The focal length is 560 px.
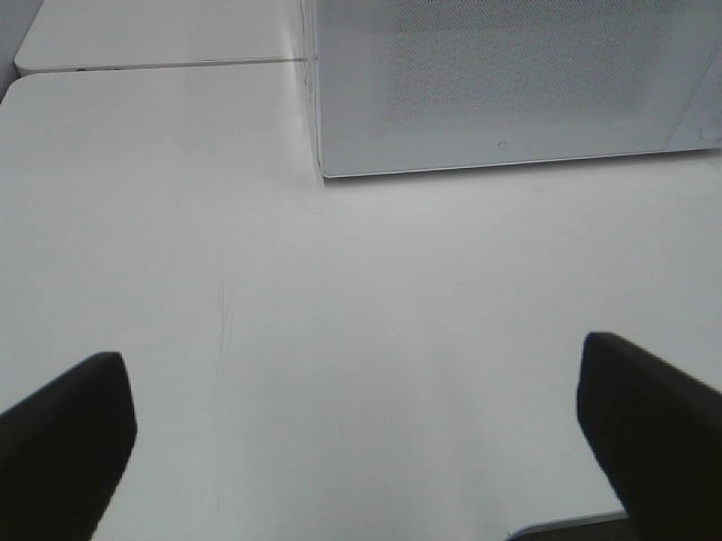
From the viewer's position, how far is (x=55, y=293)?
457mm

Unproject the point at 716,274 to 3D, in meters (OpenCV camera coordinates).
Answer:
(0.308, 0.024, 0.484)

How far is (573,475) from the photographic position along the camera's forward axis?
0.367m

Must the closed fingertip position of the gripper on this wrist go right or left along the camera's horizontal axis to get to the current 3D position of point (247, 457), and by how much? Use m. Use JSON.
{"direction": "left", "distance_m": 0.074}

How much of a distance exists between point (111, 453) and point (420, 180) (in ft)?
1.551

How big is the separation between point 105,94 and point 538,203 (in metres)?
0.499

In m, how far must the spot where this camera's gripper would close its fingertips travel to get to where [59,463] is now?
0.057

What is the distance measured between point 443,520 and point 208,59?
595 millimetres

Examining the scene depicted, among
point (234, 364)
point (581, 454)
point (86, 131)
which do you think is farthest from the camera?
point (86, 131)

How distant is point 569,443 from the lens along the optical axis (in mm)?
381

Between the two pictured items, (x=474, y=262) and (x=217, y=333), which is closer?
(x=217, y=333)

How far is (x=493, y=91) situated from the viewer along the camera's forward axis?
0.491 m

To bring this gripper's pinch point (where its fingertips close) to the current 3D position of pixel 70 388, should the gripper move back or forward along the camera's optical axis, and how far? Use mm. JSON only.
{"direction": "back", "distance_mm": 22}

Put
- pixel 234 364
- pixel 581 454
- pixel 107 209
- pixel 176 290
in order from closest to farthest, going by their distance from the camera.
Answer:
pixel 581 454 → pixel 234 364 → pixel 176 290 → pixel 107 209

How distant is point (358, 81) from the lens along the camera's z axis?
45.7cm

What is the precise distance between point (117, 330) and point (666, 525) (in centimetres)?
41.6

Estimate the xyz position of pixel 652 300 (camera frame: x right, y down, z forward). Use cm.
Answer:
(24.2, 4.5, 46.3)

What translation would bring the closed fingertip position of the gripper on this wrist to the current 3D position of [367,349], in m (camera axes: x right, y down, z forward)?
(0.006, 0.048, 0.306)

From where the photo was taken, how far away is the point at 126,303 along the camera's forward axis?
1.483ft

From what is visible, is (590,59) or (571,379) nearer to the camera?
(571,379)

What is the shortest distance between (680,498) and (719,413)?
16 millimetres

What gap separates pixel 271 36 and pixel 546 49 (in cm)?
41.0

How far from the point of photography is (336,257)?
49.0cm

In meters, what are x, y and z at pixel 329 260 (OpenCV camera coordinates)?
(-0.025, 0.013, 0.487)

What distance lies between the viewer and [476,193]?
1.798ft

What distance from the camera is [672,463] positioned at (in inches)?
3.60
